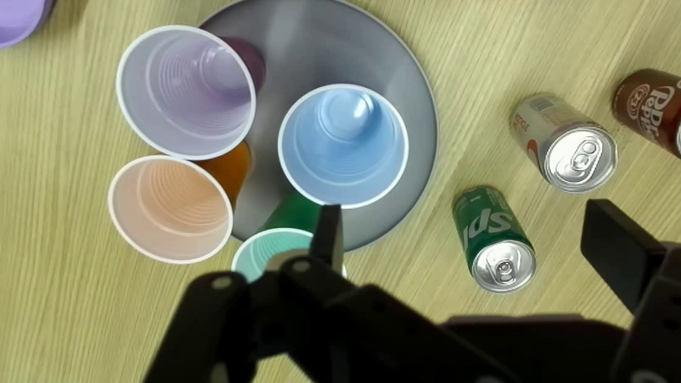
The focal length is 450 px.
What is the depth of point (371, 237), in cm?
48.0
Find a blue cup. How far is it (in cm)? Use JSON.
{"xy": [343, 133], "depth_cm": 43.7}
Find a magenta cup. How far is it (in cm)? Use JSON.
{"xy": [191, 73], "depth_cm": 38.9}
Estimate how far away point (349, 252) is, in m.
0.495
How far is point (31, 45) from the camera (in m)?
0.418
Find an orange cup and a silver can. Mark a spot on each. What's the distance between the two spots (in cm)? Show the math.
Orange cup: at (171, 194), depth ≈ 39.1 cm
Silver can: at (569, 147), depth ≈ 34.0 cm
Difference across the image ≈ 32.6 cm
Depth difference = 39.1 - 34.0 = 5.1 cm
Total distance = sqrt(difference across the image^2 + depth difference^2) = sqrt(32.6^2 + 5.1^2) = 33.0 cm
